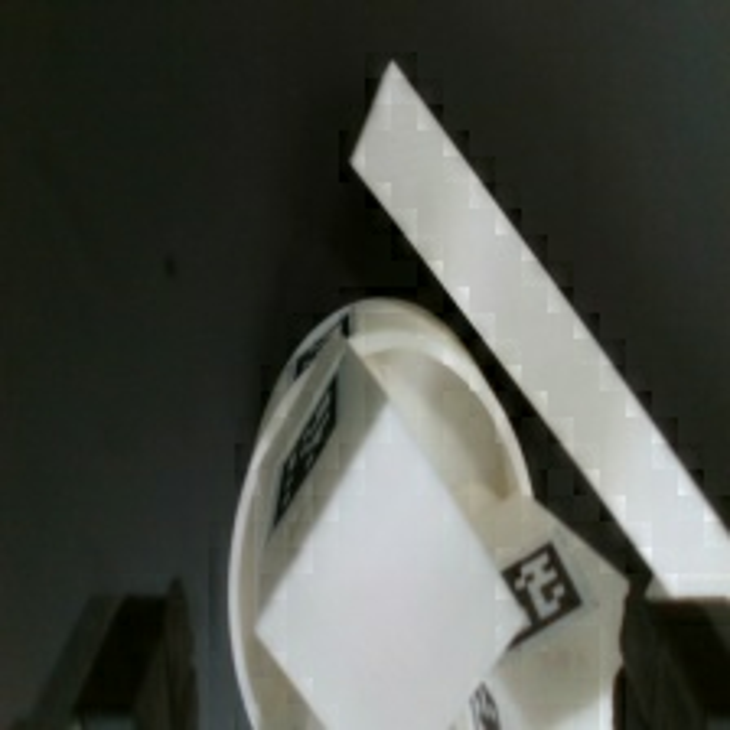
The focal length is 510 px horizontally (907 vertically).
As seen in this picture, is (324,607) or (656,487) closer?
(324,607)

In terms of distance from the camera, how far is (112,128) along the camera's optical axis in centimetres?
17.3

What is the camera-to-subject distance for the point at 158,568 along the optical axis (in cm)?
19.3

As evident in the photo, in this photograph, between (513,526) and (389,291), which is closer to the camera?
(513,526)

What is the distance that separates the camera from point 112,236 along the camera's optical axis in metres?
0.18

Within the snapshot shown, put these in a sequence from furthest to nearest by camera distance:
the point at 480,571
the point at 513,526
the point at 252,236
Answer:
the point at 252,236 > the point at 513,526 > the point at 480,571

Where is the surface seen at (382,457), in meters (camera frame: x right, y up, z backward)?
(0.002, -0.010, -0.088)

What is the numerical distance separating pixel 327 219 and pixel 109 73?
7.6cm

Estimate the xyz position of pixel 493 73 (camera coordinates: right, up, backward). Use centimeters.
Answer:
(4.2, 5.5, -17.7)

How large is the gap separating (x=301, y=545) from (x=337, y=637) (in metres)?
0.01

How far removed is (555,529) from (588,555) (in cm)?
1.3

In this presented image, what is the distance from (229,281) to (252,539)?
52 millimetres

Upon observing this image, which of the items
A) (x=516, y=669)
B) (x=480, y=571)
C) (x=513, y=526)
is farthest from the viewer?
(x=513, y=526)

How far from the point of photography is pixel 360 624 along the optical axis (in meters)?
0.09

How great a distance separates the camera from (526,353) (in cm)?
15.9

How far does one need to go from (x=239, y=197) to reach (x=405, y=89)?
65mm

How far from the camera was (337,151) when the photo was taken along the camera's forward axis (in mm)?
178

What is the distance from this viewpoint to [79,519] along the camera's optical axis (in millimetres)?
189

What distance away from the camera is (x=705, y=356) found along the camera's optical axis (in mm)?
194

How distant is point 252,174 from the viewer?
0.18 meters

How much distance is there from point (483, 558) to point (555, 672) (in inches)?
1.58

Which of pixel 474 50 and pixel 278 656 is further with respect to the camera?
pixel 474 50

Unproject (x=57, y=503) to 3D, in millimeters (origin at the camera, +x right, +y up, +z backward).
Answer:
(-114, -30, -188)
